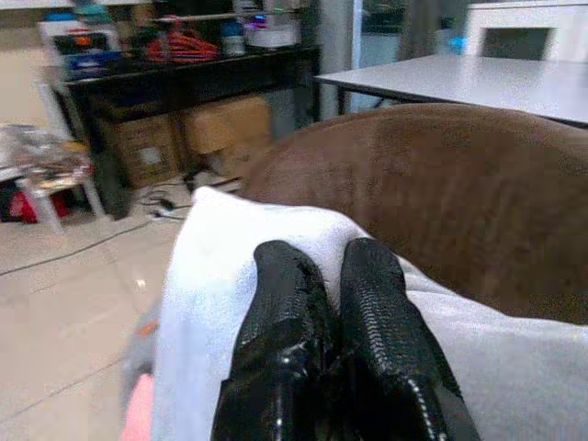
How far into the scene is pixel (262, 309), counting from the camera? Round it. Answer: Approx. 3in.
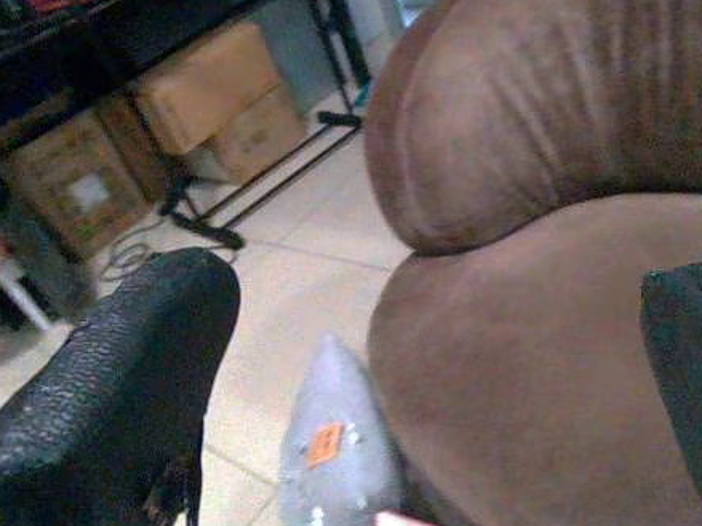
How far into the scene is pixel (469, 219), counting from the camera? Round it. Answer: Approx. 33in.
